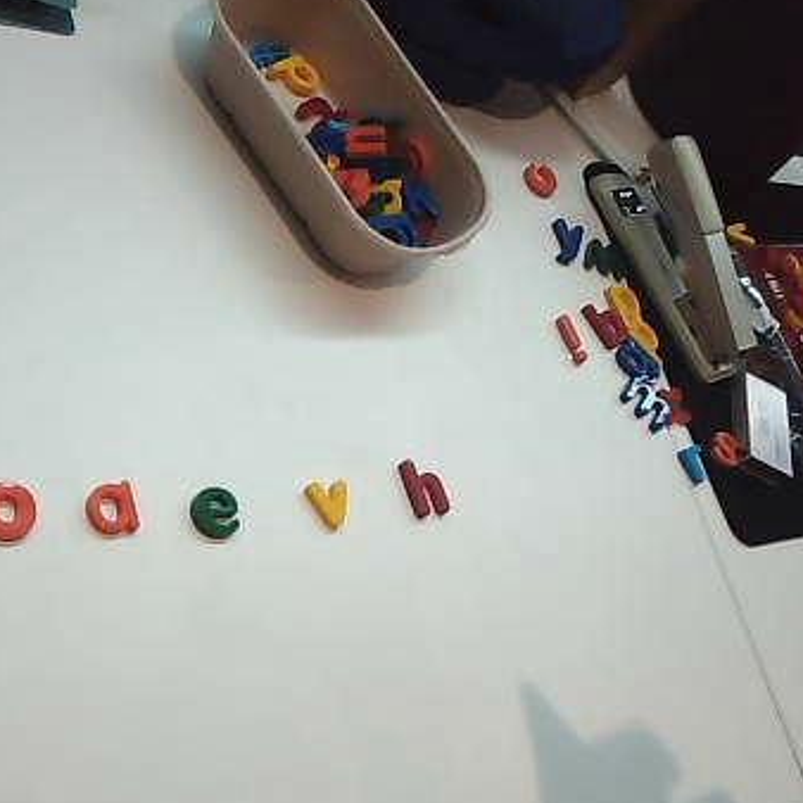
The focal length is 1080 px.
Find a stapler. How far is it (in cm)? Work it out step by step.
Location: (664, 219)
Edges: (646, 180), (718, 379)
Size in pixels = √((718 - 646)² + (379 - 180)²) = 212 px
Physical size ≈ 14.7 cm
Depth = focal length · physical size / size in pixels = 1080 · 14.7 / 212 = 74.9 cm
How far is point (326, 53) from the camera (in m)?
0.63
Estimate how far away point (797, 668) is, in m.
0.65
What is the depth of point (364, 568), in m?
0.52
